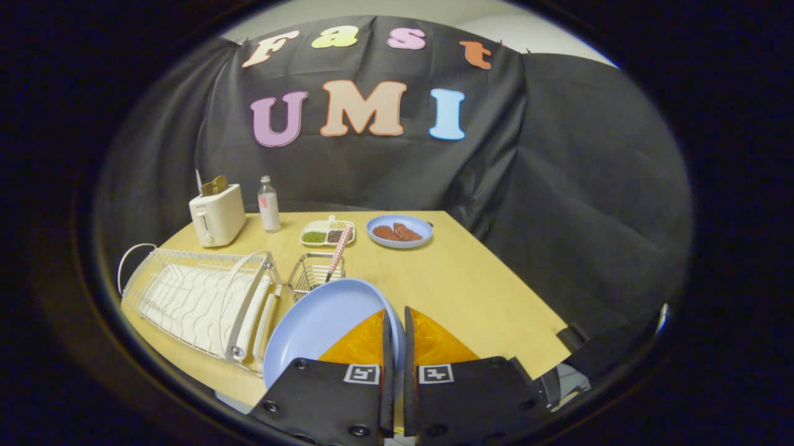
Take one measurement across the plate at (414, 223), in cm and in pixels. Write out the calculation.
Physical size ≈ 20.1 cm
Opposite edges: (367, 231), (432, 231)
Size in the image = 432 - 367 = 65 px
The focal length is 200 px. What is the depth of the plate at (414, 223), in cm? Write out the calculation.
Distance from the camera = focal length × physical size / size in the image = 200 × 20.1 / 65 = 61.8 cm
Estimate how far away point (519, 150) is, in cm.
82.4
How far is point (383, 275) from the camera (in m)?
0.448
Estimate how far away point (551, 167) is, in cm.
66.5
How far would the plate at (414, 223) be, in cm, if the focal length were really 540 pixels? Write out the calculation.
Distance from the camera = focal length × physical size / size in the image = 540 × 20.1 / 65 = 167.0 cm
